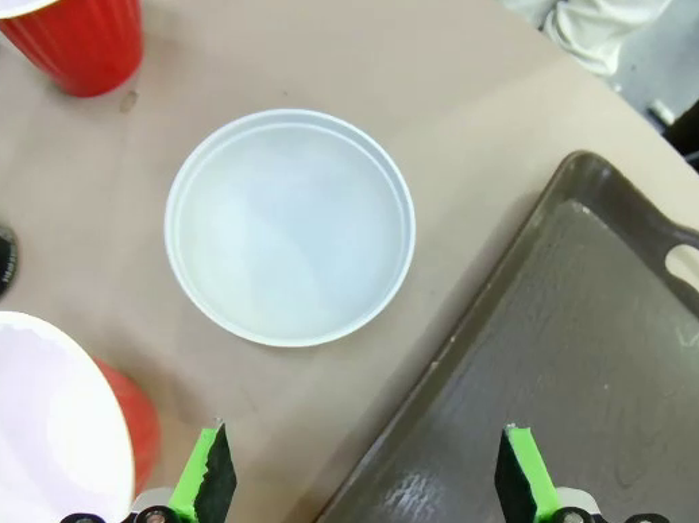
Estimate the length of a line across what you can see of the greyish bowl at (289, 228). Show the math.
Actual size ≈ 11.3 cm
Opposite edges: (165, 228), (414, 228)
Size in pixels = 414 - 165 = 249 px
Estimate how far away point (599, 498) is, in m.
0.258
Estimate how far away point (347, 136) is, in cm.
23.0
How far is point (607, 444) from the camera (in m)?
0.264
